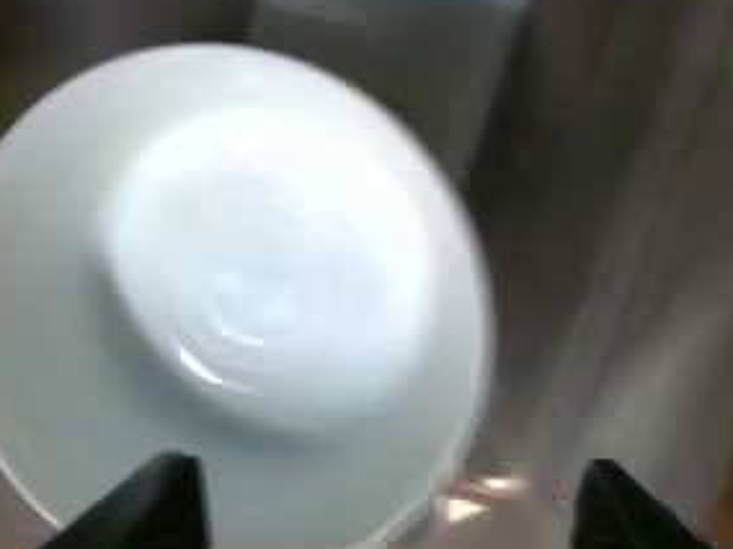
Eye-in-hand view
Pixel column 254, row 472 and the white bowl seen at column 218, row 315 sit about 0.04m from each other.
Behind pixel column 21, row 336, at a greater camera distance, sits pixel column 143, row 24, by 0.03m.
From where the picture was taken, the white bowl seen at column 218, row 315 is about 0.24m away.
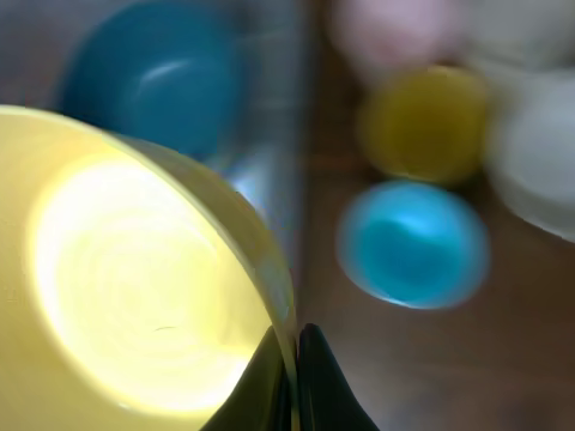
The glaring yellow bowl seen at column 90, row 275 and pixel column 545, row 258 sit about 0.30m from each other.
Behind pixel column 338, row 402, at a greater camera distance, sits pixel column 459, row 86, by 0.19m.
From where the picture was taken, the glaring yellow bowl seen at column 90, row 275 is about 0.14m away.
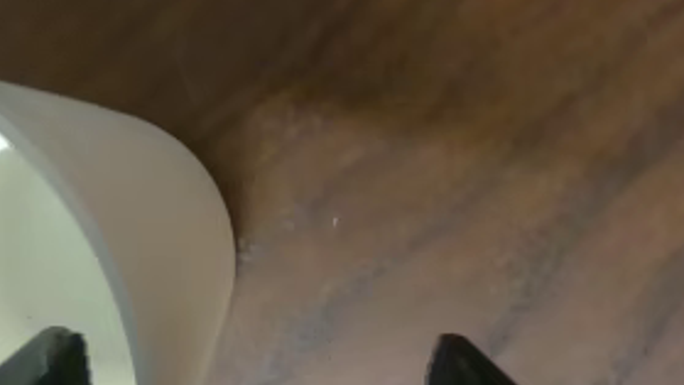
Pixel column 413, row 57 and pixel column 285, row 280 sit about 0.05m from each other.
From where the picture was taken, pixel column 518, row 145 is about 0.16m away.
